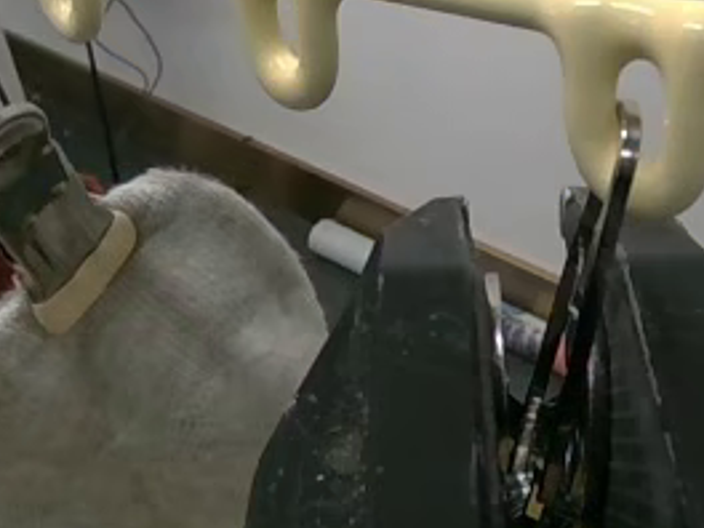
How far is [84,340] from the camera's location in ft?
0.483

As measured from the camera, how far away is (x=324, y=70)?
0.113 meters

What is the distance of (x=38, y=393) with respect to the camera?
147mm

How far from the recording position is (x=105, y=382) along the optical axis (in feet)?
0.494

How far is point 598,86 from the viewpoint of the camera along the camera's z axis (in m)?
0.088

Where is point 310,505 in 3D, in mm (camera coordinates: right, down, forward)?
(-2, 14, 66)

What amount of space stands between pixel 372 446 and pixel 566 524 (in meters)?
0.021

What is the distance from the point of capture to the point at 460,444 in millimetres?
67

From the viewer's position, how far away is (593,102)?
89 mm

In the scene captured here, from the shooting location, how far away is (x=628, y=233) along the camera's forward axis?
8.6cm

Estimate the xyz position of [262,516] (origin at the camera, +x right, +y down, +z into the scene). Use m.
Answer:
(-0.005, 0.015, 0.067)

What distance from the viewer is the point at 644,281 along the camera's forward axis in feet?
0.261

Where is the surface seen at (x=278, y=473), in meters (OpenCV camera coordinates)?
(-0.004, 0.013, 0.069)
